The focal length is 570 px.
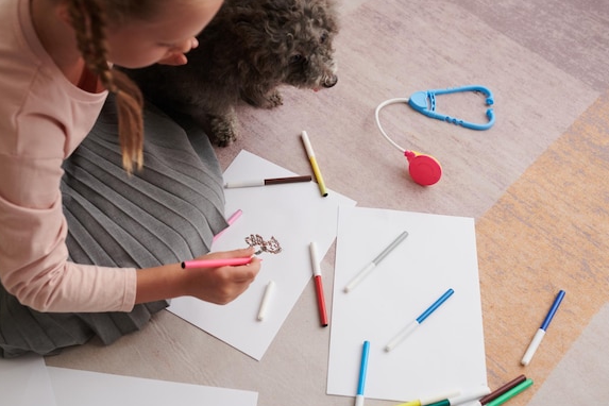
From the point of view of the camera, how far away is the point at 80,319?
92 centimetres

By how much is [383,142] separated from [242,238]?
386 millimetres

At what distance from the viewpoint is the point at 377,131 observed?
4.11 feet

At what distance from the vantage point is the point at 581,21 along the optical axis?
4.91 ft

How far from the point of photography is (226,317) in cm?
100

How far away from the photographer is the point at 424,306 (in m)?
1.02

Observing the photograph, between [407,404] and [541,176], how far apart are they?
0.59 metres

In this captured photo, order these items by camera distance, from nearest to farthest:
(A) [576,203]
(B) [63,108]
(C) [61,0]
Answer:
(C) [61,0]
(B) [63,108]
(A) [576,203]

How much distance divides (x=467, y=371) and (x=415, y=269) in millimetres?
202

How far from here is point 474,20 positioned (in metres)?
1.47

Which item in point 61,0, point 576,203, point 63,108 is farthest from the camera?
point 576,203

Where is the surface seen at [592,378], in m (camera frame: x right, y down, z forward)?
(0.50, 0.30, 0.98)

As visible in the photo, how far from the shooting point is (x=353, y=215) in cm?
112

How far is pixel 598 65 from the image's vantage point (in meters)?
1.41

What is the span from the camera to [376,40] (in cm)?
140

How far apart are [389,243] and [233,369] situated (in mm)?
373

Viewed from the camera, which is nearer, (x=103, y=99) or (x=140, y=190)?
(x=103, y=99)

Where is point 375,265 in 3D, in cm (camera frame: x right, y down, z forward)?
(13, 12, 106)

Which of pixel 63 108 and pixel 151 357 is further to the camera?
pixel 151 357

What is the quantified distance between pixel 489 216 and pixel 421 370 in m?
0.37

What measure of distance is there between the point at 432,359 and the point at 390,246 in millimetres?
223

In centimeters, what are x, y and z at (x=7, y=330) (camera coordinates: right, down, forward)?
(-46, 19, 87)

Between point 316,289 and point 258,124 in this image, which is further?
point 258,124
